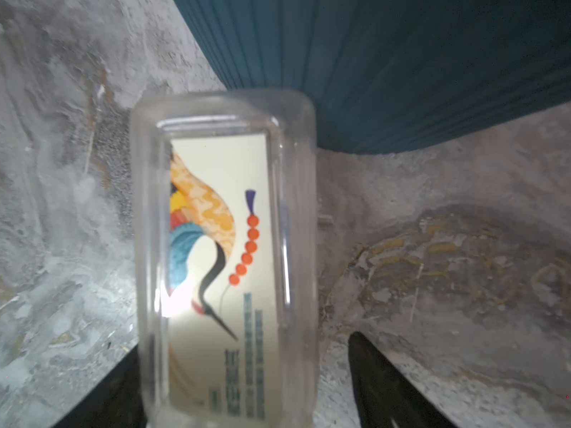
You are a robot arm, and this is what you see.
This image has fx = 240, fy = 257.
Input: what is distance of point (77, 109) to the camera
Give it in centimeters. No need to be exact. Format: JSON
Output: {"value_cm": 12}
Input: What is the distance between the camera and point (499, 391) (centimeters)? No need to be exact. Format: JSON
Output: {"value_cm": 13}
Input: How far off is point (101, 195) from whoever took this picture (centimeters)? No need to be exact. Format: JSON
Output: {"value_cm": 12}
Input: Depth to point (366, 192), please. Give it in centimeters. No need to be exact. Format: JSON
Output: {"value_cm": 13}
